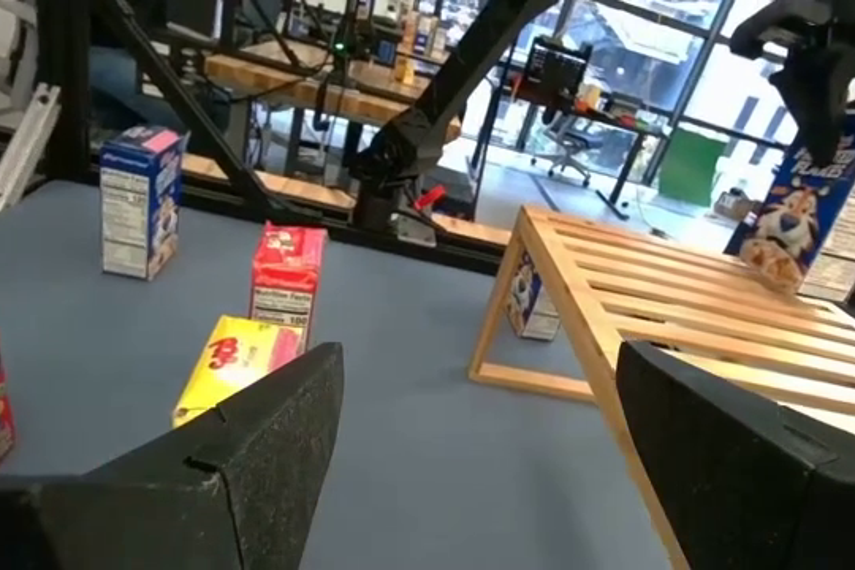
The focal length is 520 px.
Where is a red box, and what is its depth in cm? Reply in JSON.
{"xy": [292, 246], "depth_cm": 34.5}
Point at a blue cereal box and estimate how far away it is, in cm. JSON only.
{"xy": [830, 208], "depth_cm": 33.5}
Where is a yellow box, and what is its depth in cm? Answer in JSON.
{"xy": [249, 347], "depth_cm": 24.2}
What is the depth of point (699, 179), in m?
4.691
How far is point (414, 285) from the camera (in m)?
0.605
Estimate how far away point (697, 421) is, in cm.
7.9
